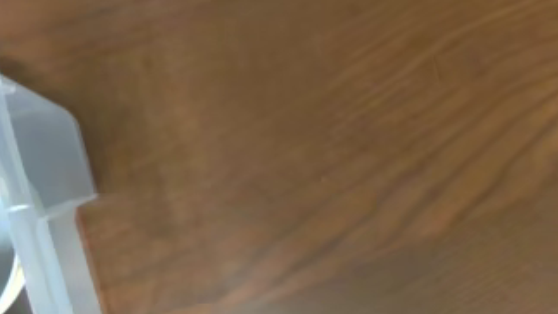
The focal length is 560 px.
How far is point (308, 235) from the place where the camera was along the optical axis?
37.3cm

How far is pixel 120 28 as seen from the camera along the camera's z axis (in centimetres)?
38.4

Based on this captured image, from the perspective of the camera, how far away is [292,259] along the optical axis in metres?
0.37

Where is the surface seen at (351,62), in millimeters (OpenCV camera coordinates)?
(49, -63, 374)

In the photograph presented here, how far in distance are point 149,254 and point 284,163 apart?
109mm

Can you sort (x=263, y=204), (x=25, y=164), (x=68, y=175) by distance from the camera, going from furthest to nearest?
(x=263, y=204) > (x=68, y=175) > (x=25, y=164)

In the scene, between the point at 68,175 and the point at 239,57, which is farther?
the point at 239,57

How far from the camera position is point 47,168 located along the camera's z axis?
0.31 meters

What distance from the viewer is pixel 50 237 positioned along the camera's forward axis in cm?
25.9

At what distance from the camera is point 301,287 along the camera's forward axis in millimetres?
372

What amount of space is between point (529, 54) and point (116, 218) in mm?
298

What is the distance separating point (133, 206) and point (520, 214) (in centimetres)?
25.9

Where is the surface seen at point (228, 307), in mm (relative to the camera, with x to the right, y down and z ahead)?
(-33, 101, 375)

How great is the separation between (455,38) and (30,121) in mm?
263

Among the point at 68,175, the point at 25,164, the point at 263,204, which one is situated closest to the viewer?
the point at 25,164

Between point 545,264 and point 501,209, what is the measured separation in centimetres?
4.7

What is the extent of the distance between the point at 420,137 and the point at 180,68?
0.547 feet

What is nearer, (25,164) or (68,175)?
(25,164)

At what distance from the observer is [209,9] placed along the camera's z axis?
1.249ft

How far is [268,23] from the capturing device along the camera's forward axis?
1.240 feet

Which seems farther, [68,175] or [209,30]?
[209,30]

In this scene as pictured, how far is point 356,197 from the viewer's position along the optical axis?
0.37 metres

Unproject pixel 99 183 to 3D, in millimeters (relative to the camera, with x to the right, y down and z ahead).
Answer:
(-119, 18, 381)
